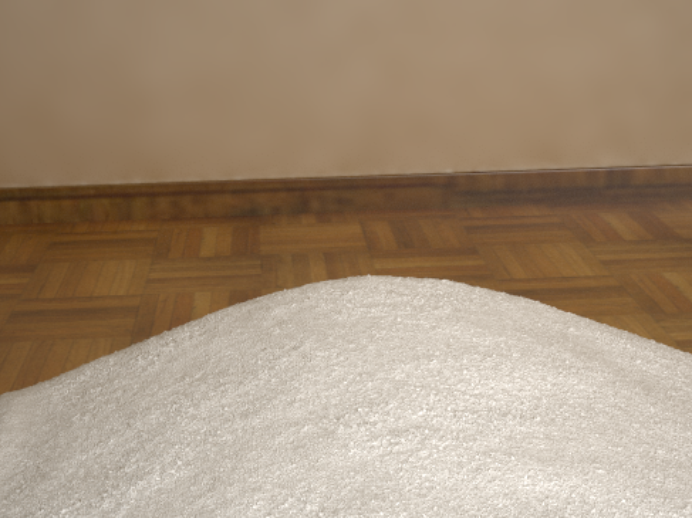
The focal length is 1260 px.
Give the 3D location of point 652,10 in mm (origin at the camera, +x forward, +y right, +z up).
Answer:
(3328, 832, 665)

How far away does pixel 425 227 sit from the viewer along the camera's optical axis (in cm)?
325

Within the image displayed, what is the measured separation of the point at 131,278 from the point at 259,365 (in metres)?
1.90

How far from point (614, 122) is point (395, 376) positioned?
2581mm

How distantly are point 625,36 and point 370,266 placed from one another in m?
1.01

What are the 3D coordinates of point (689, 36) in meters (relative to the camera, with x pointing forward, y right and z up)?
(3.36, 0.94, 0.60)

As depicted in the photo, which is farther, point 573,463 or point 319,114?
point 319,114

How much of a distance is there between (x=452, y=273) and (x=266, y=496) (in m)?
2.08

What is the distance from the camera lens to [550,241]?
3112 millimetres

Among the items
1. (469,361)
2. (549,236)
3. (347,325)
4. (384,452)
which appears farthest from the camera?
(549,236)

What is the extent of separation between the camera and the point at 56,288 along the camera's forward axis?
2832 mm

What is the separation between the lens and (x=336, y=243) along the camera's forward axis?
3.13m

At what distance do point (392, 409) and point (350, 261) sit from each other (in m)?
2.08

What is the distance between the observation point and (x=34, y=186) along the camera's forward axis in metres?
3.34

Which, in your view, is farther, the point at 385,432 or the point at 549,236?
the point at 549,236

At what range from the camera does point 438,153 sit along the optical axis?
3.40m

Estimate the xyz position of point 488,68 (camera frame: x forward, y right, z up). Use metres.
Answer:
(3.34, 0.38, 0.51)

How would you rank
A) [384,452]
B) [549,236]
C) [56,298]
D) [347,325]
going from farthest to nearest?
[549,236] → [56,298] → [347,325] → [384,452]

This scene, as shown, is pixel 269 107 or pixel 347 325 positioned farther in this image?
pixel 269 107

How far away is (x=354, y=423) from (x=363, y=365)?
4.0 inches

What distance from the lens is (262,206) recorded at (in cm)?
339

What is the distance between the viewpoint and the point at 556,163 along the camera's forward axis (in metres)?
3.43

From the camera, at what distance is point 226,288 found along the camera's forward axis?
2811 mm
